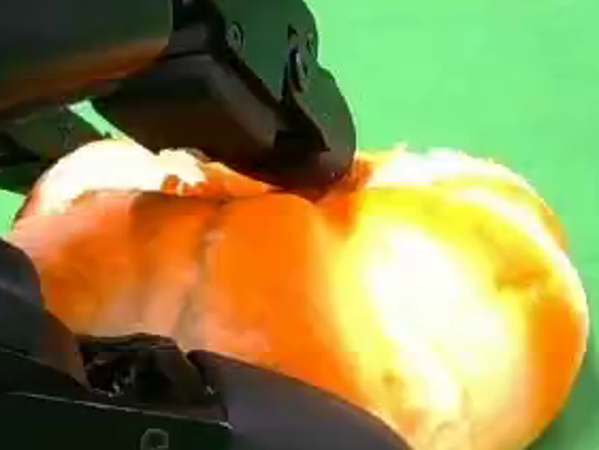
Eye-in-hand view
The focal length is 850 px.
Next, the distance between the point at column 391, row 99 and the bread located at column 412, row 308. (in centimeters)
About 20.0 centimetres
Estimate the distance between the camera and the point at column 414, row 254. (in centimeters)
About 15.1 centimetres
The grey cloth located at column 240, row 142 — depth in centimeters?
I don't see any grey cloth in this image.
